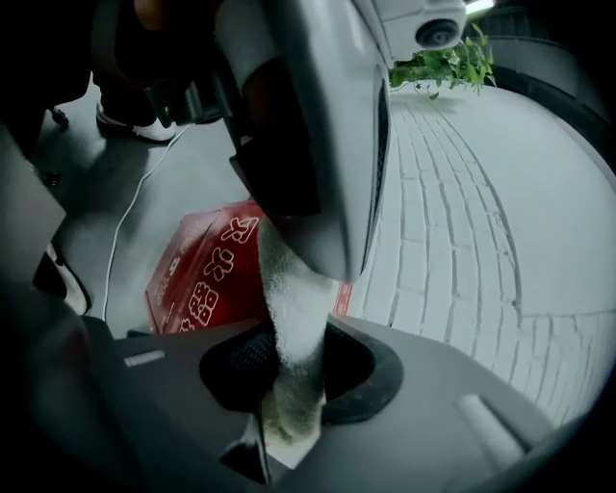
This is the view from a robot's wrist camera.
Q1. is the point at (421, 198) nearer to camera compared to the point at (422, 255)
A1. no

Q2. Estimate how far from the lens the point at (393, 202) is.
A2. 38.6 cm

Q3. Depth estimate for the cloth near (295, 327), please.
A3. 7.2 cm

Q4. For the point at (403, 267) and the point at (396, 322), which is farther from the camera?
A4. the point at (403, 267)

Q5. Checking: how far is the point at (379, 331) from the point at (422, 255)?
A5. 31.7 cm

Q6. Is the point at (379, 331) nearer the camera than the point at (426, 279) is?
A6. yes

